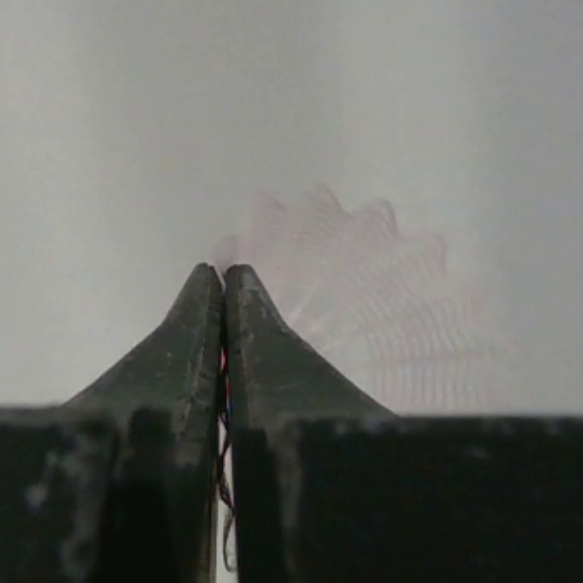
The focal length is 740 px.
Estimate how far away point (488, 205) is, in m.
0.28
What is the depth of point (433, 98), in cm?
28.9
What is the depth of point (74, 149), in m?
0.36
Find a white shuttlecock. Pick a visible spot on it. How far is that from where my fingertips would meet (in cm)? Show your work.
Where the fingertips would meet: pixel (222, 277), depth ≈ 14.9 cm
White shuttlecock: pixel (367, 297), depth ≈ 30.3 cm
Ahead = object depth - fingertip depth = 30.3 - 14.9 = 15.4 cm
Right of the fingertips ≈ 5.9 cm
Down from the fingertips ≈ 2.7 cm
Straight-line distance = √(ahead² + right² + down²) = √(15.4² + 5.9² + 2.7²) = 16.7 cm
